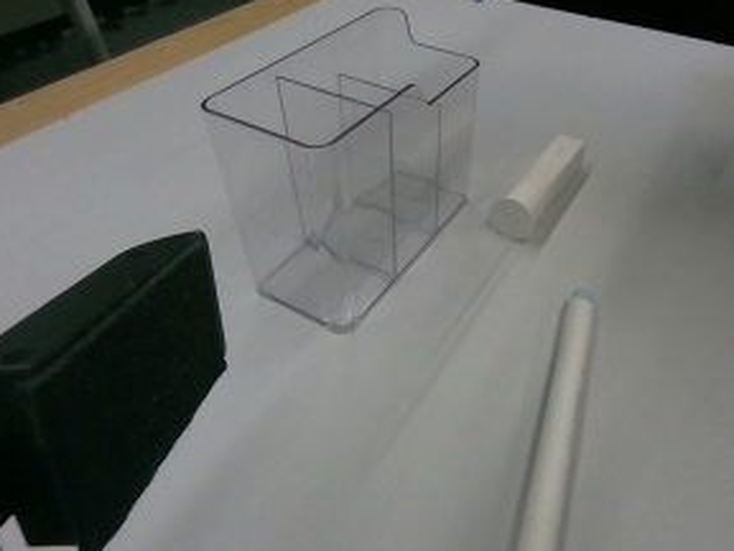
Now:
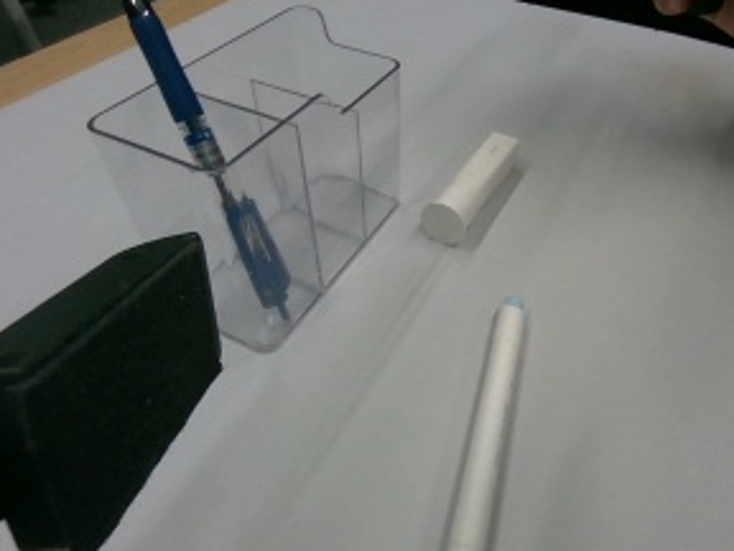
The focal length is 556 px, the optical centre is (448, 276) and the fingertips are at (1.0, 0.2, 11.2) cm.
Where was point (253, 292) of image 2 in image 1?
[332, 274]
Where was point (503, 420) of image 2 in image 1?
[575, 405]
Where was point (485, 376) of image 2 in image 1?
[556, 363]
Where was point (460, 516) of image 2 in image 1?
[535, 493]
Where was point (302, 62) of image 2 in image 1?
[384, 60]
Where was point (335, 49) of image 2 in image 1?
[417, 49]
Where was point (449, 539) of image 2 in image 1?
[524, 515]
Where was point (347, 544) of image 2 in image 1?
[421, 517]
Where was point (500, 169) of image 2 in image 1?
[566, 170]
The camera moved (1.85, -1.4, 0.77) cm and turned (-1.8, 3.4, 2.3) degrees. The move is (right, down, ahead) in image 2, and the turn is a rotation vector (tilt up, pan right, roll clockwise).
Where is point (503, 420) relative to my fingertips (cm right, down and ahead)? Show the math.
Match in image 1: (575, 405)
Lens distortion: small
Without the rotation = (575, 405) rotated by (1.8, -3.4, -2.3) degrees = (545, 381)
Shift in x = 545 - 503 = 42 px
Pixels from centre = 545 - 448 = 97 px
Depth = (focal length * move right - pixels from centre * move ahead) / shift = (556 * 1.85 - 97 * 0.77) / 42 = (1028.6 - 74.69) / 42 = 953.91 / 42 = 22.7 cm
Right of the camera = (x - centre x) * depth / focal length = (503 - 448) * 22.7 / 556 = 2.2 cm
Down from the camera = (y - centre y) * depth / focal length = (420 - 276) * 22.7 / 556 = 5.9 cm
From the fingertips = (right, down, depth) - fingertips = (2.2, 5.9, 22.7) - (1.0, 0.2, 11.2) = (1.2, 5.7, 11.5) cm
Is that point where the fingertips would close? no
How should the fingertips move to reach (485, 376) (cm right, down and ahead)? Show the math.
Match in image 1: (556, 363)
Lens distortion: small
Without the rotation = (556, 363) rotated by (1.8, -3.4, -2.3) degrees = (525, 341)
Shift in x = 525 - 485 = 40 px
Pixels from centre = 525 - 448 = 77 px
Depth = (focal length * move right - pixels from centre * move ahead) / shift = (556 * 1.85 - 77 * 0.77) / 40 = (1028.6 - 59.29) / 40 = 969.31 / 40 = 24.2 cm
Right of the camera = (x - centre x) * depth / focal length = (485 - 448) * 24.2 / 556 = 1.6 cm
Down from the camera = (y - centre y) * depth / focal length = (376 - 276) * 24.2 / 556 = 4.4 cm
From the fingertips = (right, down, depth) - fingertips = (1.6, 4.4, 24.2) - (1.0, 0.2, 11.2) = (0.6, 4.2, 13.0) cm
Is that point where the fingertips would close? no
